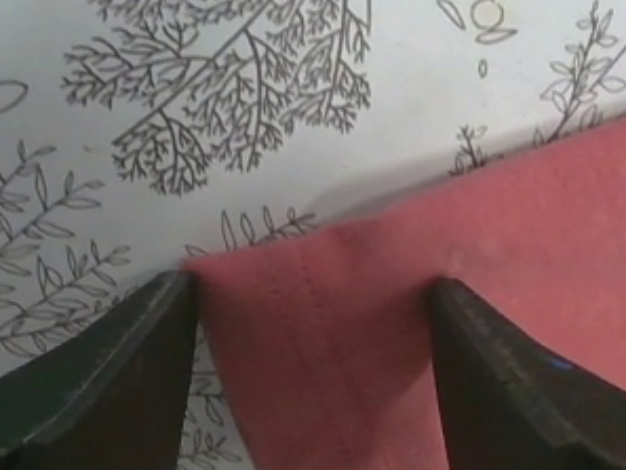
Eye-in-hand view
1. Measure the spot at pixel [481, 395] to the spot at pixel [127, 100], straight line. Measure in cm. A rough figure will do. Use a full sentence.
Between the spot at pixel [481, 395] and the spot at pixel [127, 100], the distance is 8 centimetres.
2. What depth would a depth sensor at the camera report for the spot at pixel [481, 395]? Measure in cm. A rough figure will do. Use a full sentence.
The z-distance from the camera to the spot at pixel [481, 395] is 10 centimetres.
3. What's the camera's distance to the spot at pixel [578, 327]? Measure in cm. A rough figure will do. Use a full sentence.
Measured from the camera, the spot at pixel [578, 327] is 16 centimetres away.
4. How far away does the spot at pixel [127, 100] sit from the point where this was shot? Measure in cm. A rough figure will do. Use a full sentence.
Seen from the camera, the spot at pixel [127, 100] lies at a depth of 14 centimetres.
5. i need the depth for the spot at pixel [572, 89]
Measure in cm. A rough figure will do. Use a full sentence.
The camera is separated from the spot at pixel [572, 89] by 15 centimetres.
